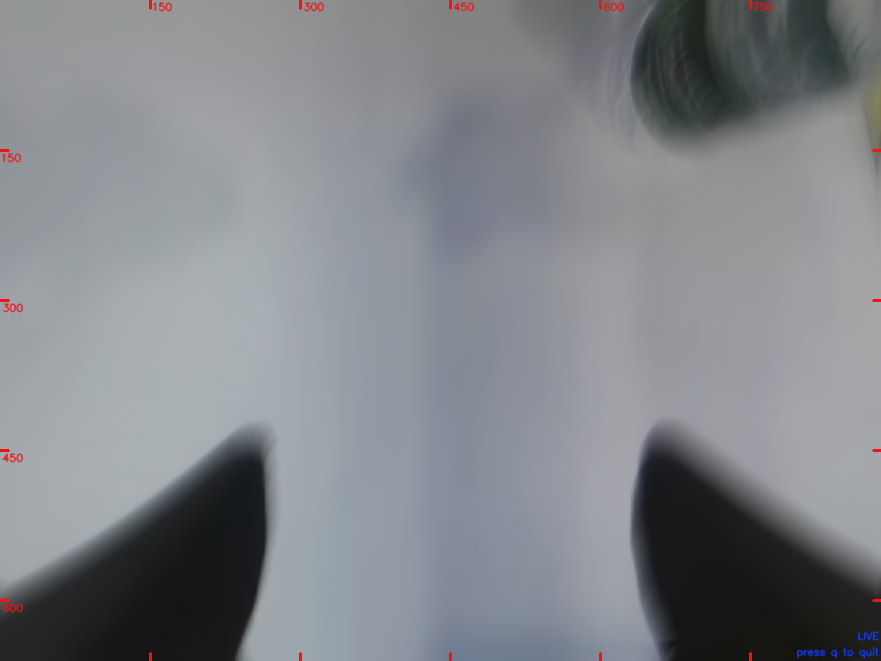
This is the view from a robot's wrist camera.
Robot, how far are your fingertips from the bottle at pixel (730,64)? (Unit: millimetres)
176
